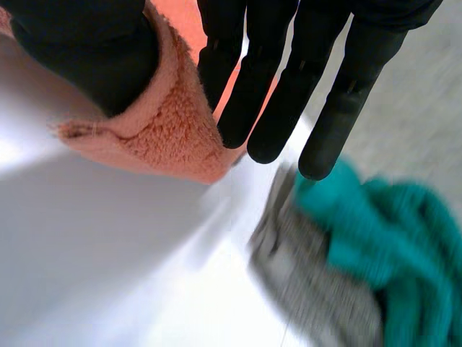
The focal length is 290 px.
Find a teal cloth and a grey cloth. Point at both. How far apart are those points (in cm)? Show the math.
Teal cloth: at (397, 240), depth ≈ 18.1 cm
Grey cloth: at (333, 309), depth ≈ 21.3 cm
Gap in the image plane ≈ 6.6 cm
Depth gap = 21.3 - 18.1 = 3.2 cm
Distance = sqrt(gap in the image plane^2 + depth gap^2) = sqrt(6.6^2 + 3.2^2) = 7.3 cm
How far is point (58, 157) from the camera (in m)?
0.157
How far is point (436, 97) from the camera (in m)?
0.488
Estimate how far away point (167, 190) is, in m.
0.203
